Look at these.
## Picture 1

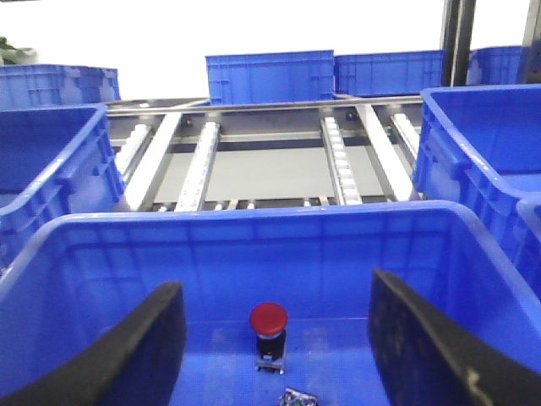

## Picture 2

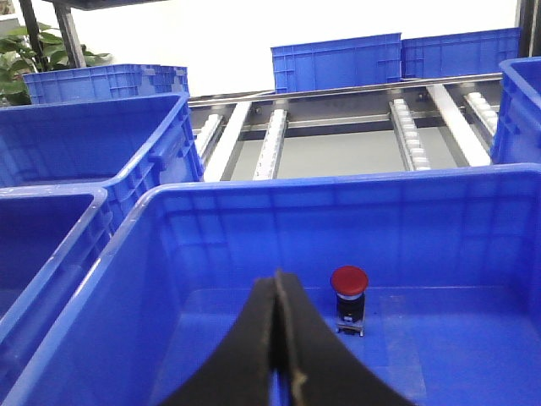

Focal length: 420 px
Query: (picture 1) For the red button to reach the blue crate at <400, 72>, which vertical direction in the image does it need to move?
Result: up
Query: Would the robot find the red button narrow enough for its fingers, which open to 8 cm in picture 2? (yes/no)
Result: yes
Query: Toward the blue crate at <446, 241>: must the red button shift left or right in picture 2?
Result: right
